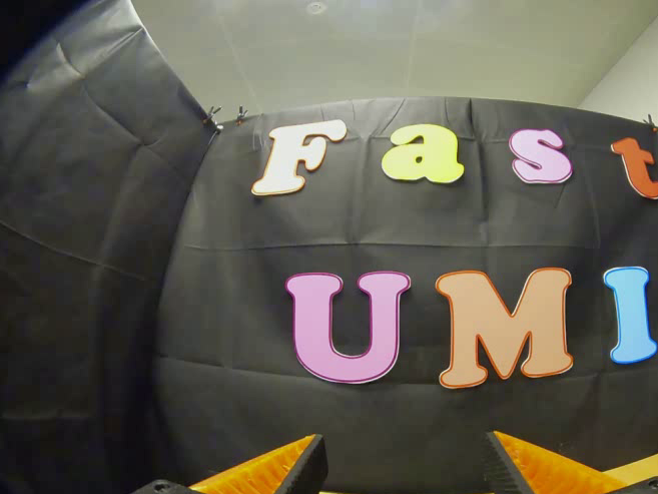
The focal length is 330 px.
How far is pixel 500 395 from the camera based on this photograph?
1.764 feet

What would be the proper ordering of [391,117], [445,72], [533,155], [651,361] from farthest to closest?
[445,72], [391,117], [533,155], [651,361]

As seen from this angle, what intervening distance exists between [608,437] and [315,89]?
8.539 ft

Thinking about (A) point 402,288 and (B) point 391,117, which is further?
(B) point 391,117

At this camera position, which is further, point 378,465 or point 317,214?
point 317,214

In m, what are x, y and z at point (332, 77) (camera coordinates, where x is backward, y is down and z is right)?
(-1.955, -1.350, -0.061)

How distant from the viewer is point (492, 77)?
1594mm

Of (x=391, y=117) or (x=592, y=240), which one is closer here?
(x=592, y=240)

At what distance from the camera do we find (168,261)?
36.73 inches

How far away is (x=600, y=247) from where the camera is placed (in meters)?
0.56

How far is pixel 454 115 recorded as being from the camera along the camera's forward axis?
88.9 cm

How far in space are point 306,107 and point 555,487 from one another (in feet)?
4.20

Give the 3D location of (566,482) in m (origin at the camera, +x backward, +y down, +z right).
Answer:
(-0.057, 0.094, 0.077)

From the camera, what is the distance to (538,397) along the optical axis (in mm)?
505

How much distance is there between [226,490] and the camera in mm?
79

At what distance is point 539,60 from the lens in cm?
130.6

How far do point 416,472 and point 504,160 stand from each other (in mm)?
941

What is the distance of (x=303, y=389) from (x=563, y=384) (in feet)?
1.98

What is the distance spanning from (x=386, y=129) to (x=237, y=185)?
0.51 metres

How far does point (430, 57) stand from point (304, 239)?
1.68 meters

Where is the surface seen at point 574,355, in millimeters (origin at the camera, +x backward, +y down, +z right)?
(-508, 266, 534)

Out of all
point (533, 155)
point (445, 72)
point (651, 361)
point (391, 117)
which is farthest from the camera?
point (445, 72)

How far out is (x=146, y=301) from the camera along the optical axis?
81.0 centimetres
